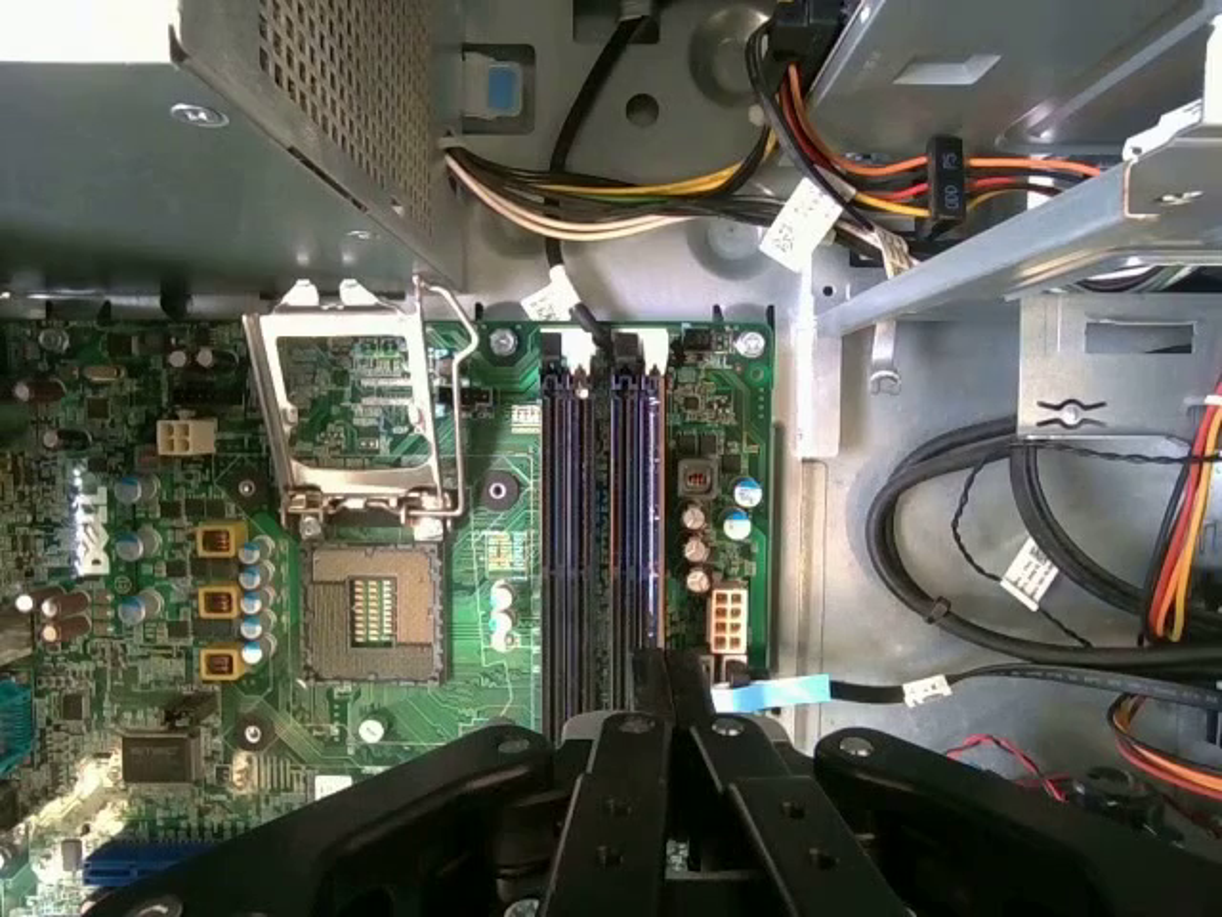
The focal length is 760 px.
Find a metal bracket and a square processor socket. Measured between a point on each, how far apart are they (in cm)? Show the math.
Metal bracket: pixel (312, 491), depth ≈ 21.8 cm
Square processor socket: pixel (371, 597), depth ≈ 22.4 cm
Gap across the image ≈ 3.5 cm
Depth gap = 22.4 - 21.8 = 0.6 cm
Distance = √(gap across the image² + depth gap²) = √(3.5² + 0.6²) = 3.6 cm
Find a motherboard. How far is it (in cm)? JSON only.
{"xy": [308, 554], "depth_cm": 22.2}
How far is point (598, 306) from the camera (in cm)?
22.8
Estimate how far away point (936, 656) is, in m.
0.24
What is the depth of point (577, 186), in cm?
21.5
